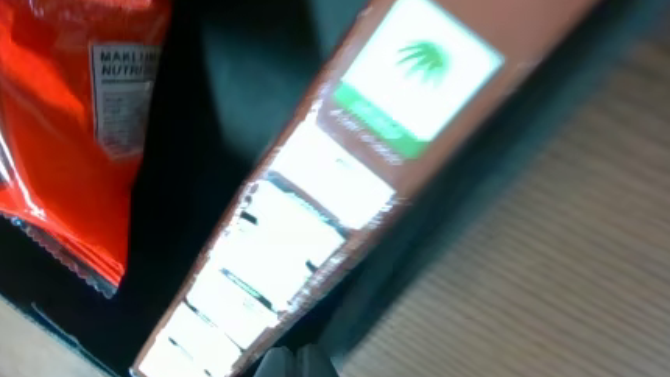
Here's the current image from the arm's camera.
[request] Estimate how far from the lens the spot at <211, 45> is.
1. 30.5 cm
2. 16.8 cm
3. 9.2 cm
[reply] 2. 16.8 cm
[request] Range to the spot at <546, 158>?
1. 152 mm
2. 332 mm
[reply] 1. 152 mm
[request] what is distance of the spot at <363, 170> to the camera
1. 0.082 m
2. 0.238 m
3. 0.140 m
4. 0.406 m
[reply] 1. 0.082 m
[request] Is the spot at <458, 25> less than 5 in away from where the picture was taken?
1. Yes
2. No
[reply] 1. Yes
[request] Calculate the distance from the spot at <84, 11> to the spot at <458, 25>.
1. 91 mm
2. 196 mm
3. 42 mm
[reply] 1. 91 mm
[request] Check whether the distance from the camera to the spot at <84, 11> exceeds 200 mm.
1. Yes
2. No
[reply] 2. No
